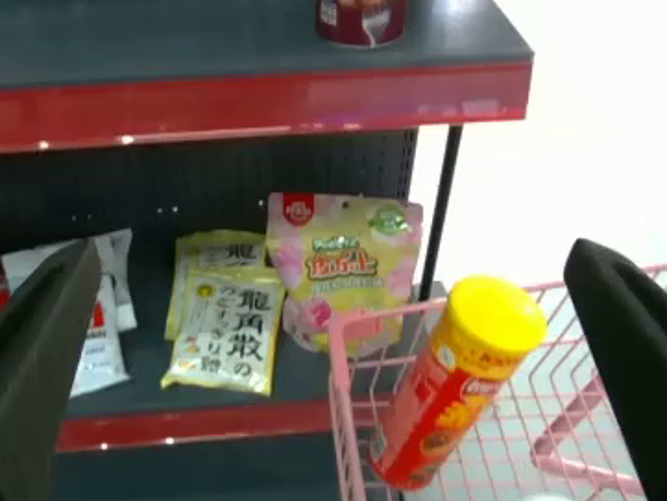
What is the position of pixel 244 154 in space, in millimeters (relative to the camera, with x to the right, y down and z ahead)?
(-122, -126, 805)

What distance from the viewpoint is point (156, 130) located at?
0.408 m

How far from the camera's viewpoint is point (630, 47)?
8.700ft

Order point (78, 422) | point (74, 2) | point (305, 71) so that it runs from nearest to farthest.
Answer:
point (305, 71), point (74, 2), point (78, 422)

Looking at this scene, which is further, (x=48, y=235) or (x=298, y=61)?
(x=48, y=235)

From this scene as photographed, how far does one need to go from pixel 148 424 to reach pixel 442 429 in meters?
0.380

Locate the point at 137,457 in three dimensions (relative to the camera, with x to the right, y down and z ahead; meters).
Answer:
(-0.348, 0.366, 1.018)

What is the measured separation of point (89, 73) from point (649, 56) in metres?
2.718

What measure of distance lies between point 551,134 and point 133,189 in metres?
1.739

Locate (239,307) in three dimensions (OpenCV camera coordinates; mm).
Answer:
(-123, 74, 753)

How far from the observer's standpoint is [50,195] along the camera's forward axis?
0.802m

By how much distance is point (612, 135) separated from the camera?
86.60 inches

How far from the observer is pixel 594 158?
2.107 metres

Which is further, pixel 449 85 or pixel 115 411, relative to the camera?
pixel 115 411

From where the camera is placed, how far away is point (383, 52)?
42.1cm

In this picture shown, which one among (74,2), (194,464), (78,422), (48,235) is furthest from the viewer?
(194,464)

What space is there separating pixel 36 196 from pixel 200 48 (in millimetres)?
496

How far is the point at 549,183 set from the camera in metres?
2.008

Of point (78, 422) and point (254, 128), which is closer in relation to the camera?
point (254, 128)

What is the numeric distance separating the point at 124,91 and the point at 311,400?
42.3 cm

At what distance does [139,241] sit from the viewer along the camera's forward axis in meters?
0.862

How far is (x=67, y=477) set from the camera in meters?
0.991

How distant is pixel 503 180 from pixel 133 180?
1.451 m
